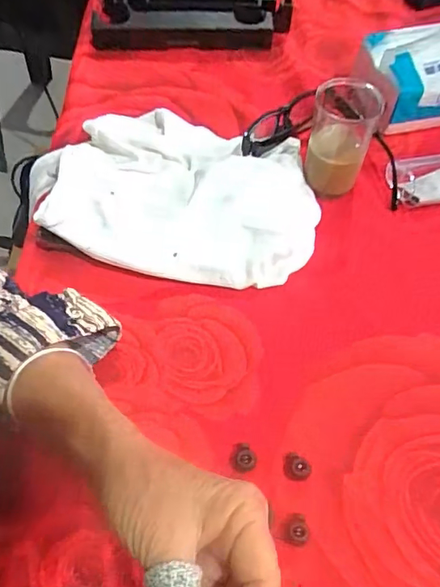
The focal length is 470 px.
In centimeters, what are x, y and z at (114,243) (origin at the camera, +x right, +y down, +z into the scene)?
(-8.4, -3.5, 39.8)

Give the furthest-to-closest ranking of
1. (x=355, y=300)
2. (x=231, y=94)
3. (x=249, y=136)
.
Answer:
(x=231, y=94), (x=249, y=136), (x=355, y=300)

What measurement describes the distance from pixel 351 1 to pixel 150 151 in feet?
1.22

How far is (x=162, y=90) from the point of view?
0.55 meters

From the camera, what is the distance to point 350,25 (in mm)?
616

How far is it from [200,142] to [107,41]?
21.4 centimetres

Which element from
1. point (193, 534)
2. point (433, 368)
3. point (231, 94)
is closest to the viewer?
point (193, 534)

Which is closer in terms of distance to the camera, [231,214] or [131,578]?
[131,578]

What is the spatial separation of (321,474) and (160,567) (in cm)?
15.7

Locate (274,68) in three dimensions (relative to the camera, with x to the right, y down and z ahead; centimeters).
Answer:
(6.0, -23.1, 56.9)

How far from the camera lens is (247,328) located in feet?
1.23

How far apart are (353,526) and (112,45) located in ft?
1.83

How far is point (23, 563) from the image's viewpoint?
261 mm

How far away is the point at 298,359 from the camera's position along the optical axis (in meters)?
0.36

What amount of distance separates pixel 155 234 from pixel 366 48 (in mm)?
291

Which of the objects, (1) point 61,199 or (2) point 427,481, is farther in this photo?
(1) point 61,199

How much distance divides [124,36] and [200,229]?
0.31 m

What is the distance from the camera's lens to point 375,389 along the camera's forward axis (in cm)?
34.2

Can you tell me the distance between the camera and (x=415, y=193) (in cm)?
44.1

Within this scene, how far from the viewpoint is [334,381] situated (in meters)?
0.35

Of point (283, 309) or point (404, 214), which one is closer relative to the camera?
point (283, 309)

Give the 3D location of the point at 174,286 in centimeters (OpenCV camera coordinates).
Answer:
(-3.7, -0.1, 39.8)

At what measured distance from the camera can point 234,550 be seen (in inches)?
7.48
